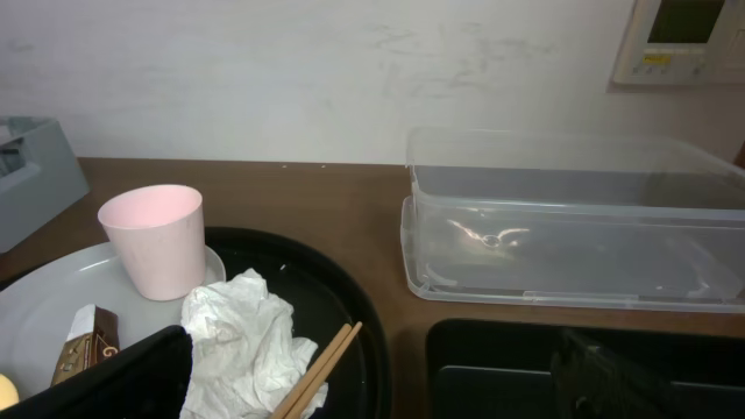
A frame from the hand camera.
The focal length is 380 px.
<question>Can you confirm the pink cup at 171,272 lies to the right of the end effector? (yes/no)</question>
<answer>no</answer>
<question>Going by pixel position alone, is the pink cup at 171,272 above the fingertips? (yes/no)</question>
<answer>yes</answer>
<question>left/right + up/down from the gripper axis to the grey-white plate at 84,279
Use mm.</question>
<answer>left: 270 mm and down: 137 mm</answer>
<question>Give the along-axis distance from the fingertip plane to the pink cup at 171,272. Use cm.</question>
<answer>19.1 cm</answer>
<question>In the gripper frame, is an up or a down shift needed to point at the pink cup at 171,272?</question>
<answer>down</answer>
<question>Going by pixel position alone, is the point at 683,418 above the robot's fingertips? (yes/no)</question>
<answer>no</answer>
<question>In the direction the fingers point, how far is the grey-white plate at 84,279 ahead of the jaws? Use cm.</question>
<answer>21.9 cm</answer>
